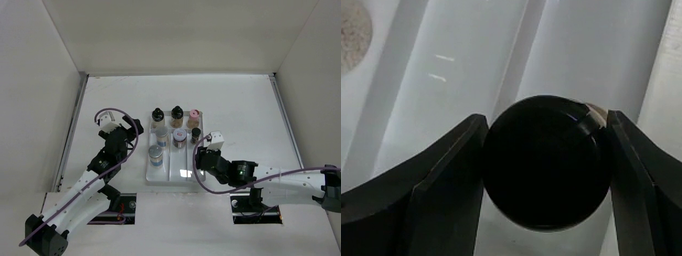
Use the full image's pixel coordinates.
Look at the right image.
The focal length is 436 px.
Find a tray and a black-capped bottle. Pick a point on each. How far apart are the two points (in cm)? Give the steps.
Tray: pixel (581, 8), depth ≈ 27.6 cm
Black-capped bottle: pixel (543, 168), depth ≈ 12.5 cm
Offset across the image ≈ 6.9 cm
Depth offset = 27.6 − 12.5 = 15.1 cm
Total distance = √(offset across the image² + depth offset²) = √(6.9² + 15.1²) = 16.6 cm
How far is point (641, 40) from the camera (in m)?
0.267
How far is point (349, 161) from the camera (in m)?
0.273
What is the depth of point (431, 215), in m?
0.087
